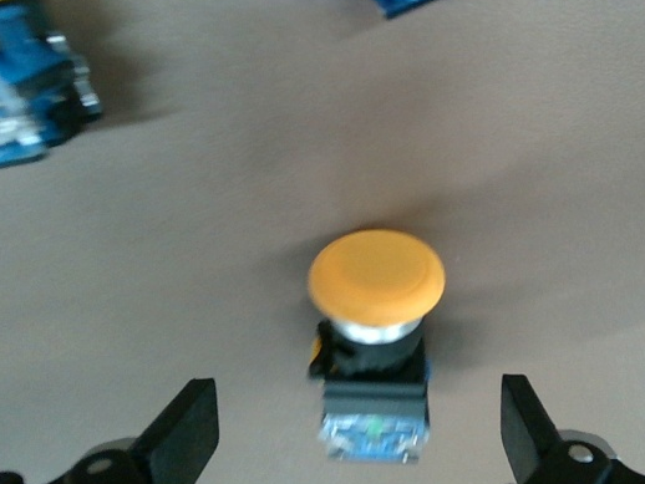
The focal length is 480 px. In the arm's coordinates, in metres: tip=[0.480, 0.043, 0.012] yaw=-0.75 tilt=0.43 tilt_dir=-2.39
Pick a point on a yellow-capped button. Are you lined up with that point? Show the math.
Yellow-capped button: at (379, 278)
Where the gripper would land: (362, 388)
Gap right in the picture ≈ 0.007 m
Gap up in the picture ≈ 0.049 m
Picture right, in the arm's axes = (cos(yaw), sin(yaw)) = (cos(-0.75), sin(-0.75)) = (0.732, -0.682)
Picture up, in the arm's axes = (-sin(yaw), cos(yaw)) = (0.682, 0.732)
Move = gap right × picture right + gap up × picture up = 0.007 × (0.732, -0.682) + 0.049 × (0.682, 0.732) = (0.039, 0.031) m
New position = tip + move = (0.480, 0.043) + (0.039, 0.031) = (0.519, 0.074) m
Length of the move = √(0.039² + 0.031²) = 0.050 m
Lined up (within 0.02 m)? 0.050 ≥ 0.02, so no
